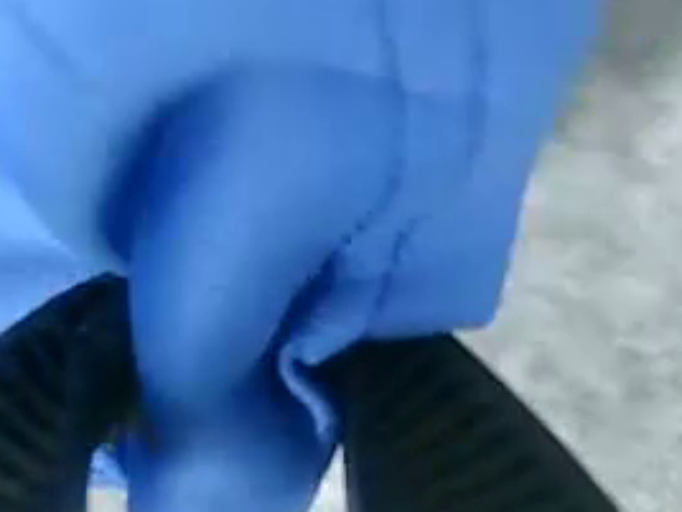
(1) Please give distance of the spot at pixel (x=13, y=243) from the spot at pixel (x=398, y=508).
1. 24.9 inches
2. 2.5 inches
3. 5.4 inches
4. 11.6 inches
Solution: 2.
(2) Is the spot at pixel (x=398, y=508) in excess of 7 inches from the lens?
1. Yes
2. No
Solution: 2.
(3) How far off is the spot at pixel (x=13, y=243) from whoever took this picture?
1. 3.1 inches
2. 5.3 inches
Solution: 2.
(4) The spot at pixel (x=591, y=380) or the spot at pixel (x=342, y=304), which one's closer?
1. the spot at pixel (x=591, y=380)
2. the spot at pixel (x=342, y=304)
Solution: 2.
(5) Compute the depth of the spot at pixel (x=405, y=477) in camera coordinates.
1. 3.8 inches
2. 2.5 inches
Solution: 1.
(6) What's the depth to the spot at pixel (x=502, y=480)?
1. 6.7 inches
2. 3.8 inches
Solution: 2.
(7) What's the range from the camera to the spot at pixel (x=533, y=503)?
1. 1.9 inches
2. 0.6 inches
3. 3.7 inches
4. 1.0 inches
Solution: 3.
